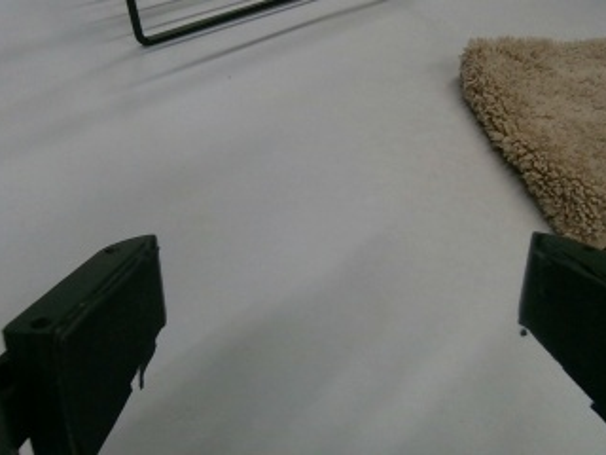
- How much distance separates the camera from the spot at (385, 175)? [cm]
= 18
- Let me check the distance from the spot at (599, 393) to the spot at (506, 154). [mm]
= 141
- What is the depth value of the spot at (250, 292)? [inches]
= 6
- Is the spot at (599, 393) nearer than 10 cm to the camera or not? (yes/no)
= Yes
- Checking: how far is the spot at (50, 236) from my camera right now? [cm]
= 14
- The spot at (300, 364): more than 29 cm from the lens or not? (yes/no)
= No
